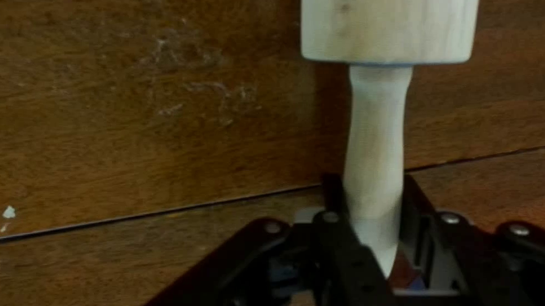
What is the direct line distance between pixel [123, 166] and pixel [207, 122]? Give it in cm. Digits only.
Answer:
3.8
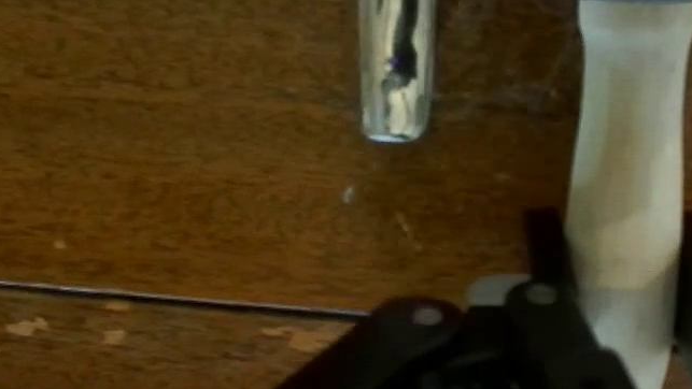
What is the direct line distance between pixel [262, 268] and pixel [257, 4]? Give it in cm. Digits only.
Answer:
6.0
